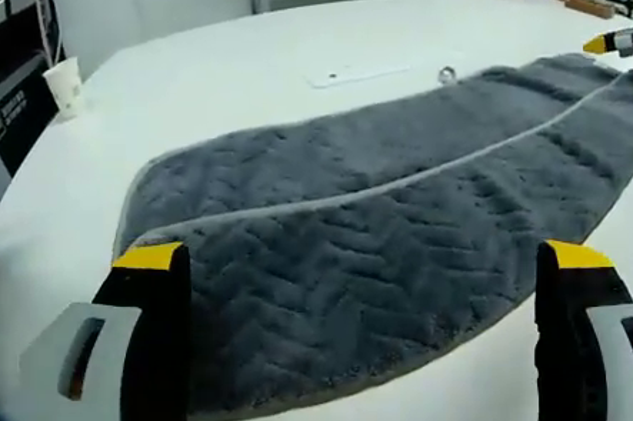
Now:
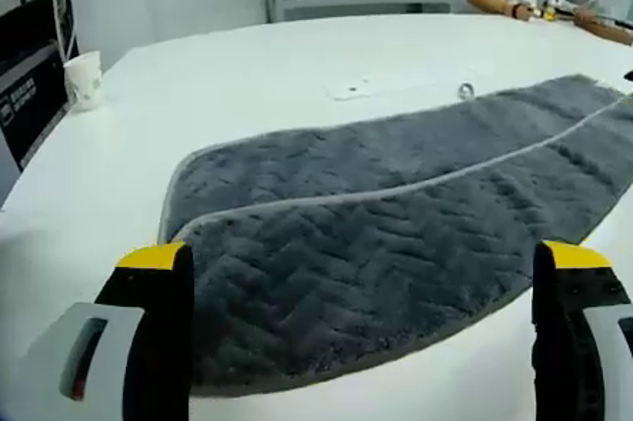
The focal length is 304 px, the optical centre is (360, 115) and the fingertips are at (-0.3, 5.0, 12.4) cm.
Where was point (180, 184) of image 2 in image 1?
[137, 195]
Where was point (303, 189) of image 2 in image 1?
[256, 197]
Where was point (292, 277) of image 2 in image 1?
[232, 302]
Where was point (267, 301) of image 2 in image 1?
[206, 328]
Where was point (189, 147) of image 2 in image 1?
[150, 155]
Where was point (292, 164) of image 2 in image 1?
[246, 169]
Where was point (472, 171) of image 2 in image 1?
[449, 169]
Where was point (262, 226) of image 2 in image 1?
[205, 243]
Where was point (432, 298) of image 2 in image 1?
[388, 330]
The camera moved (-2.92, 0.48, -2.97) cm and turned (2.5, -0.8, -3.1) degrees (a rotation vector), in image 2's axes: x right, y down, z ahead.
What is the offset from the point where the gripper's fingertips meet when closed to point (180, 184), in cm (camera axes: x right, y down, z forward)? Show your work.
Same point in image 1: (137, 195)
Lens distortion: too large to triangulate
Estimated depth ≈ 21.6 cm
Right of the camera ≈ -14.9 cm
Down from the camera ≈ 5.8 cm
From the fingertips = (right, down, depth) − fingertips = (-14.9, 5.8, 21.6) − (-0.3, 5.0, 12.4) = (-14.6, 0.8, 9.2) cm
Would the fingertips close on that exact spot? no
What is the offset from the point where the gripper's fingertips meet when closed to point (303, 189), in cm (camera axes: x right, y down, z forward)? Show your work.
Same point in image 1: (256, 197)
Lens distortion: too large to triangulate
Estimated depth ≈ 22.3 cm
Right of the camera ≈ -4.3 cm
Down from the camera ≈ 5.6 cm
From the fingertips = (right, down, depth) − fingertips = (-4.3, 5.6, 22.3) − (-0.3, 5.0, 12.4) = (-4.0, 0.6, 9.9) cm
Would the fingertips close on that exact spot? no
